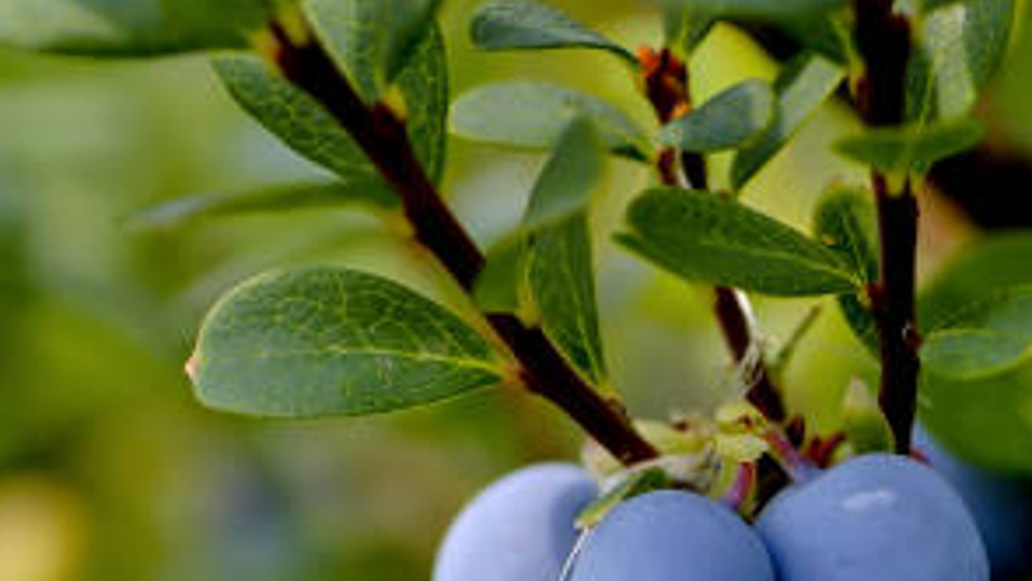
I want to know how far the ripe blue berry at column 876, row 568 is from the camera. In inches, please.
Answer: 4.9 inches.
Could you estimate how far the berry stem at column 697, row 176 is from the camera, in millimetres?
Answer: 133 millimetres.
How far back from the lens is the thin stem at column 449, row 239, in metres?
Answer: 0.125 metres.
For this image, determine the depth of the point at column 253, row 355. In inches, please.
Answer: 5.0 inches.
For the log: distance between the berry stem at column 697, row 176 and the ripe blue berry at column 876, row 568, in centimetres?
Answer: 2.0 centimetres.
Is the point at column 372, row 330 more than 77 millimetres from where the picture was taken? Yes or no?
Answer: Yes.
